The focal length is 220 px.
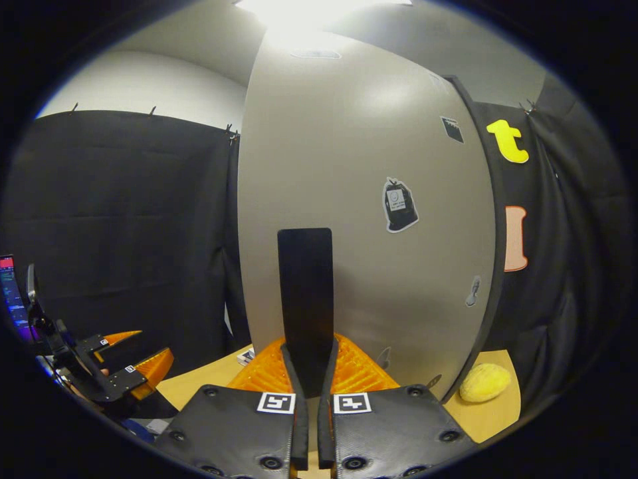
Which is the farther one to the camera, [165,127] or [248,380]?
[165,127]

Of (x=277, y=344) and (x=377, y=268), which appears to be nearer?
(x=277, y=344)

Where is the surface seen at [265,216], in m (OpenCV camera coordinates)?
(-0.043, -0.021, 0.169)

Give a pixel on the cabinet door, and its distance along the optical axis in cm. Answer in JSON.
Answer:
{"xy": [365, 219], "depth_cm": 17.5}

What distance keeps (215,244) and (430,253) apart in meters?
1.249

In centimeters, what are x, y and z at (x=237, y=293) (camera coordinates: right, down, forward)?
(-49.1, 36.5, 118.5)

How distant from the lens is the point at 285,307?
123 mm

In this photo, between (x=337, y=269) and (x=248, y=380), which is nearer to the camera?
(x=248, y=380)

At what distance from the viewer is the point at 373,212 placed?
0.576 feet

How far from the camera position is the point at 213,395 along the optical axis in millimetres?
55

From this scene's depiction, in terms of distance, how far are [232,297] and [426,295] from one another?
1.241 meters

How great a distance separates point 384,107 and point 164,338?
134.1 cm

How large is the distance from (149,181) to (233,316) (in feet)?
3.476

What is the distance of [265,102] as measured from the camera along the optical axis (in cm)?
17.5

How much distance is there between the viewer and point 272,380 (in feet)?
0.274

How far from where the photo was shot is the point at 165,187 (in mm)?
958

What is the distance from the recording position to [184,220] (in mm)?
1050

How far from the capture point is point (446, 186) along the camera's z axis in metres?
0.178
